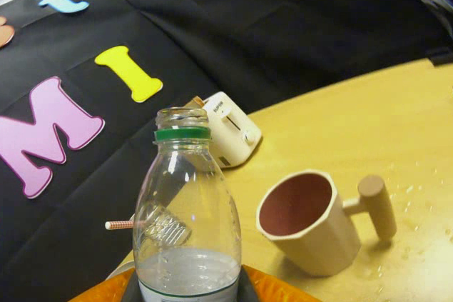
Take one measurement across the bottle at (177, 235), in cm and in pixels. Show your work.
Actual span: about 5.5 cm
Opposite edges: (133, 235), (240, 235)
Span in pixels = 240 - 133 = 107 px
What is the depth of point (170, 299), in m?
0.101
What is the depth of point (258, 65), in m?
0.861
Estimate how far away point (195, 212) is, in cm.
10.7
